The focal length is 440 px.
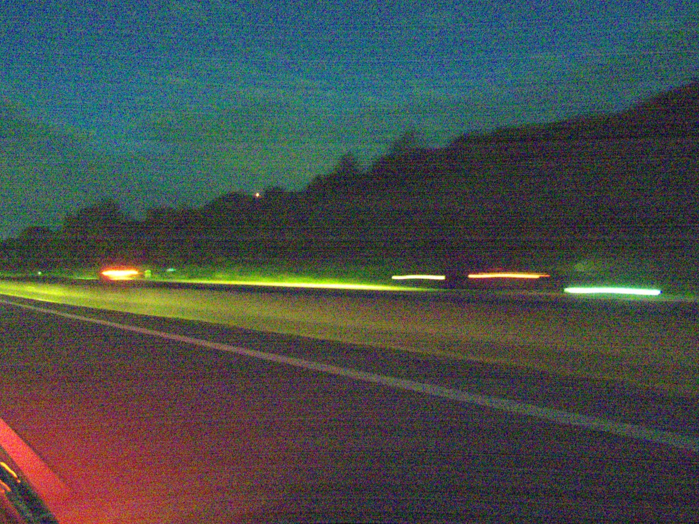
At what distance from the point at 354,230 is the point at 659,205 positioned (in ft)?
81.5

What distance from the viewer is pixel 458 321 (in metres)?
6.79

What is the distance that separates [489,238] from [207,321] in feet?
77.1

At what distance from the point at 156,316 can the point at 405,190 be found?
124 feet

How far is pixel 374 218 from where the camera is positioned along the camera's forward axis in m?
45.2

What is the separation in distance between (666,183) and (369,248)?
825 inches

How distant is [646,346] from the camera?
5150mm

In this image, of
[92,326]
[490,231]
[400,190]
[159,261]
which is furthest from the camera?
[159,261]

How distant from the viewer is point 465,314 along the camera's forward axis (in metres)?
6.71

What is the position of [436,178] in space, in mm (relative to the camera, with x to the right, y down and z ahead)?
(9277, -8649, 46331)

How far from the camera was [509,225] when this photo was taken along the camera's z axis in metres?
33.1

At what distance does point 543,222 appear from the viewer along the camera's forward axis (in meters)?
28.2

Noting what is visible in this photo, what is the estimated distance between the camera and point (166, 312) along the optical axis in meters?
13.0

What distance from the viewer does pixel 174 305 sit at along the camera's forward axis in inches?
508

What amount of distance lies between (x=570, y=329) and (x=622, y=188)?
1003 inches

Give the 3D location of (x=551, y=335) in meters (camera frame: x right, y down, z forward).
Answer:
(2.74, 0.97, 5.87)

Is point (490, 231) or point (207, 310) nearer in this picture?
point (207, 310)

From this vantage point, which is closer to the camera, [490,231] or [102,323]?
[102,323]

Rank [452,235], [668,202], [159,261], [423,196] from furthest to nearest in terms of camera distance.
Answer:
[159,261], [423,196], [452,235], [668,202]

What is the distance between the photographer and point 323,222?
51059 millimetres

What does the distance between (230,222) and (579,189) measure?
50.8m

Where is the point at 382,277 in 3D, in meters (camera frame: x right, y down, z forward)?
(2.61, 1.20, 34.19)

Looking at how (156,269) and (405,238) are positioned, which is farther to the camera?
(156,269)
